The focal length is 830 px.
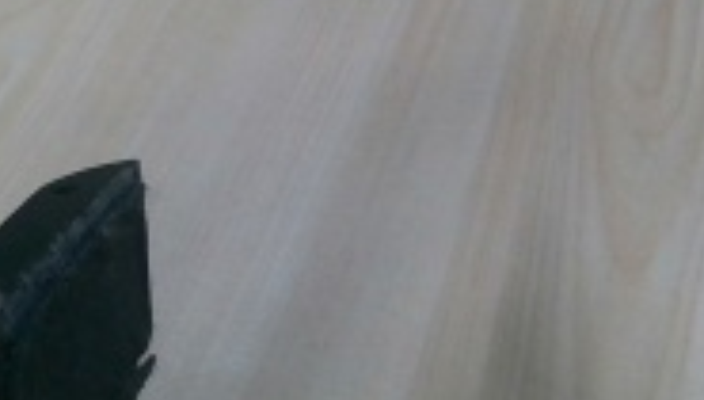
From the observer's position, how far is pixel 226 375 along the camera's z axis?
0.166 m

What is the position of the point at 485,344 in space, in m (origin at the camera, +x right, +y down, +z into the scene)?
(0.027, 0.029, 0.167)

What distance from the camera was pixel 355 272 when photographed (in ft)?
0.583

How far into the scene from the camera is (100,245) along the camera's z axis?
86mm

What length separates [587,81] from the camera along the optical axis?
206mm

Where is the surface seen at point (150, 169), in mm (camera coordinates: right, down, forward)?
(-47, -7, 196)

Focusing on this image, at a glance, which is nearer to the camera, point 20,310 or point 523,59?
point 20,310

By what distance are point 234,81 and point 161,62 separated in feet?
0.069

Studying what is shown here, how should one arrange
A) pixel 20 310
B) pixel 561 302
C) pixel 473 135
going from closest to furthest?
pixel 20 310, pixel 561 302, pixel 473 135

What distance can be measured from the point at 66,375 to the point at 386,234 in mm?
110

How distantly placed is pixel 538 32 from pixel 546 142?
0.038 m

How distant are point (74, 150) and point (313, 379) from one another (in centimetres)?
8.4

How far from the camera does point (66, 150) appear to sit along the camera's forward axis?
0.658ft

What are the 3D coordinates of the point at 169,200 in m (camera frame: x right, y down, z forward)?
(-0.042, 0.000, 0.191)

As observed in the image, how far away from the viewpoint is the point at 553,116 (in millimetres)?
200

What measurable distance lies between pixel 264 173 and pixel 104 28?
0.069 metres

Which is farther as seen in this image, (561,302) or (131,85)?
(131,85)

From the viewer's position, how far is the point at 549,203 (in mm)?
186

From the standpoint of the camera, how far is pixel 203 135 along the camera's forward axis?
0.201 metres

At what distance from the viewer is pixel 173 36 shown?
0.726 ft

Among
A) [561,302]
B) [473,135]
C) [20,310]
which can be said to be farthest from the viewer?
[473,135]

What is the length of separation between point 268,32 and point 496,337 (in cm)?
10.4
